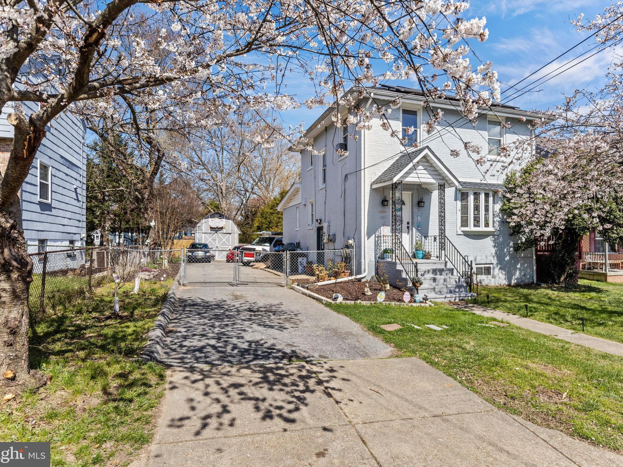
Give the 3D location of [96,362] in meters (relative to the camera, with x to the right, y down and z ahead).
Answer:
(-2.69, 1.61, 4.83)

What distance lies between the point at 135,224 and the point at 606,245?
25.3 meters

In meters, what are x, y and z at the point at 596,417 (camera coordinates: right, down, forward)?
(2.87, 1.85, 3.70)

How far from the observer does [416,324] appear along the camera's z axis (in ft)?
25.6

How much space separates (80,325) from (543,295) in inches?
501

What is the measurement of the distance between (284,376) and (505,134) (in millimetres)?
13516

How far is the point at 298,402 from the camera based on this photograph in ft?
13.3

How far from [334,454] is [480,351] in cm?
373

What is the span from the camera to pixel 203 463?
2.99m

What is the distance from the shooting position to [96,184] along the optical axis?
21.9m

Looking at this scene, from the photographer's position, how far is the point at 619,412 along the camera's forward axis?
12.5 ft

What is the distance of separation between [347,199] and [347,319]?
21.7ft

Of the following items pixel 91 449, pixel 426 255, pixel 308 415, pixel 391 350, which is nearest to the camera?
pixel 91 449

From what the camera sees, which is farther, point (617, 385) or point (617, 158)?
point (617, 158)

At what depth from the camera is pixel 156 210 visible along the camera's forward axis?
19341mm

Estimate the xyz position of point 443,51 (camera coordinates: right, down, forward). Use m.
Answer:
(1.34, -1.86, 3.80)

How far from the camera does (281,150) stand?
36942mm

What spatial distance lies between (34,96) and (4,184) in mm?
1443

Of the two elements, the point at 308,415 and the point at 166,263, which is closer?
the point at 308,415

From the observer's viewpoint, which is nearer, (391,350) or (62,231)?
(391,350)

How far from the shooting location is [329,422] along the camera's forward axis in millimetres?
3635

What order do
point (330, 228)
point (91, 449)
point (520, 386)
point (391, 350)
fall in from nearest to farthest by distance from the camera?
point (91, 449), point (520, 386), point (391, 350), point (330, 228)

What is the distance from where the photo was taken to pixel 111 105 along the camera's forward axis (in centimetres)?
730
